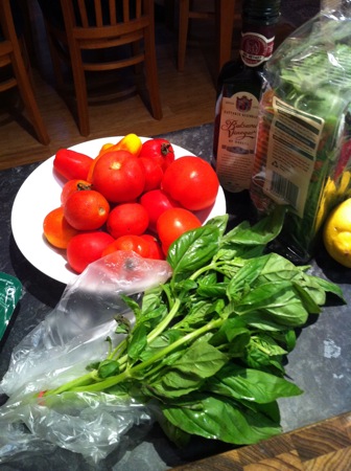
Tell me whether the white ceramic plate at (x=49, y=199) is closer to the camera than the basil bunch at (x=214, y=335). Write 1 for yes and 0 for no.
0

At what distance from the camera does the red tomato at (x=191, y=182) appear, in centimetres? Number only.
82

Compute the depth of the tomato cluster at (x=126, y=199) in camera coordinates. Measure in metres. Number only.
0.83

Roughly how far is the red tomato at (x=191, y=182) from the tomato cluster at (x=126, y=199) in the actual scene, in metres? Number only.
0.08

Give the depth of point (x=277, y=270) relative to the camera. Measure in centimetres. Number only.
74

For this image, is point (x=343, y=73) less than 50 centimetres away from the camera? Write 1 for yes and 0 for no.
0

